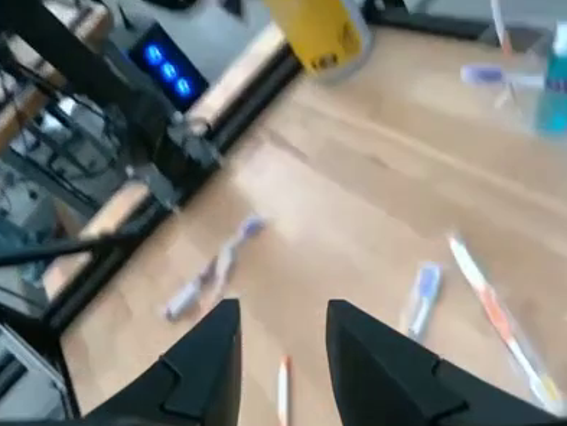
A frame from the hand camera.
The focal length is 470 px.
Only counting the approach direction, the orange-and-white toothbrush at column 546, row 393 is forward of the fingertip plane by nineteen centimetres.
To point straight at the orange-and-white toothbrush at column 546, row 393, the robot's hand shifts in its camera picture down.
Centering the tool tip on the orange-and-white toothbrush at column 546, row 393 calls for a sideways translation of twenty-two centimetres right.
